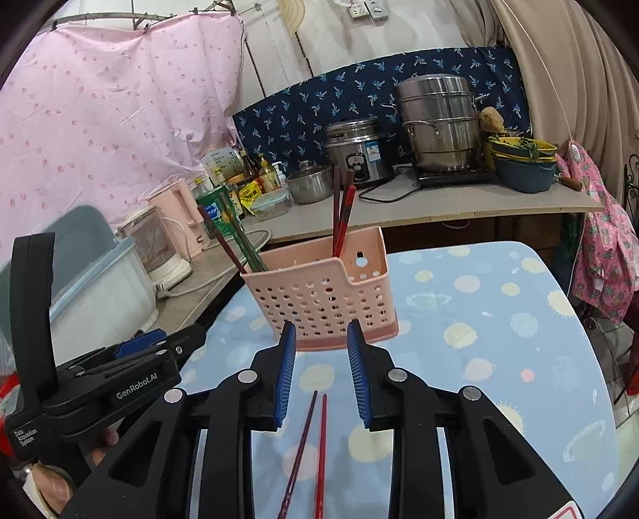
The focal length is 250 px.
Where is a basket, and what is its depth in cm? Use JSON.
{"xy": [316, 290], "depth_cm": 30.0}
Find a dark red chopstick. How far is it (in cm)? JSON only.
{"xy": [351, 190], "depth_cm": 24.7}
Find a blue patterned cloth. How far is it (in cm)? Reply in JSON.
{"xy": [287, 123], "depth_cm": 106.1}
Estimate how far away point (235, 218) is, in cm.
32.6
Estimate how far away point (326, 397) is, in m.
0.28
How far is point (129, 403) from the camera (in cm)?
7.9
